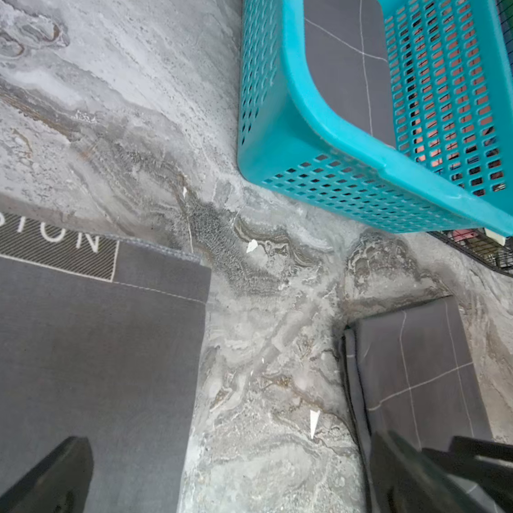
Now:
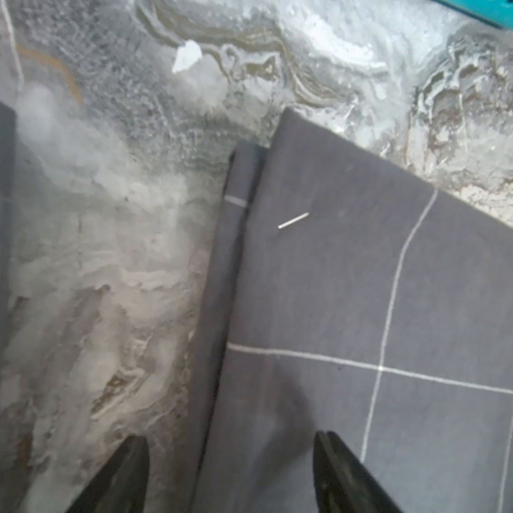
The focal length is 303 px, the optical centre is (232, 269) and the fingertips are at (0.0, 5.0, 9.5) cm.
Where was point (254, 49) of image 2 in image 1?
[278, 242]
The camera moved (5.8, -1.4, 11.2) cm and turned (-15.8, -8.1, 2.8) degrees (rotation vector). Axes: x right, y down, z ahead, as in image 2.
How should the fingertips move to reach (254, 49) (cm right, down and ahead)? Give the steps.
In image 1: (278, 242)
Lens distortion: small, but non-square pixels can throw off triangulation
Depth ~ 10.6 cm
Right of the camera ~ 0.8 cm
Down from the camera ~ -7.2 cm
From the fingertips = (right, down, depth) - fingertips = (0.8, -7.2, 10.6) - (0.0, 5.0, 9.5) = (0.8, -12.2, 1.1) cm
Between the fingers? no
